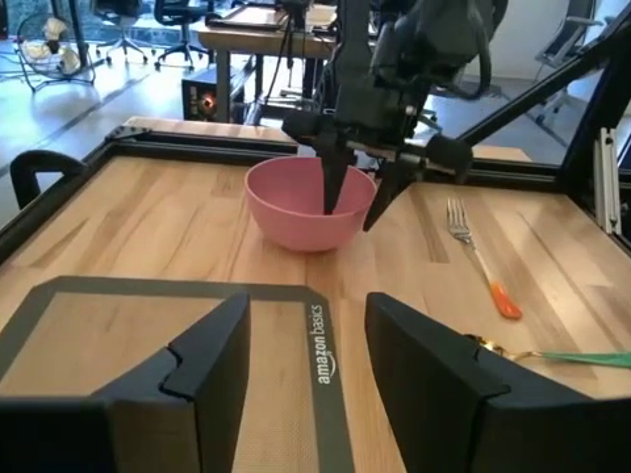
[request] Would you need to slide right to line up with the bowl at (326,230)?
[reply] Yes
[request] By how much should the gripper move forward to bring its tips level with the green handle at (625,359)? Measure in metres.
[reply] Around 0.229 metres
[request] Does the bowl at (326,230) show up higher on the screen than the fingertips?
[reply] Yes
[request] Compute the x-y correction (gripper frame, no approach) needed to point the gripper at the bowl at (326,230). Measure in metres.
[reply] Right by 0.046 metres, down by 0.088 metres
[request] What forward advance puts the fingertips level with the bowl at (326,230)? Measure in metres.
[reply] Around 0.330 metres
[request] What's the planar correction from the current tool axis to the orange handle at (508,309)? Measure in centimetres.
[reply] Right by 23.0 centimetres, down by 15.9 centimetres
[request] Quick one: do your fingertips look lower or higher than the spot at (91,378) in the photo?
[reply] Higher
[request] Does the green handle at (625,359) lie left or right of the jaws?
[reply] Right
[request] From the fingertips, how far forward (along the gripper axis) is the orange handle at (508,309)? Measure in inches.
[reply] Around 11.3 inches
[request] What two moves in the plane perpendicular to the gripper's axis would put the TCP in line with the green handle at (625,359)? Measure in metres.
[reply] Right by 0.311 metres, down by 0.178 metres
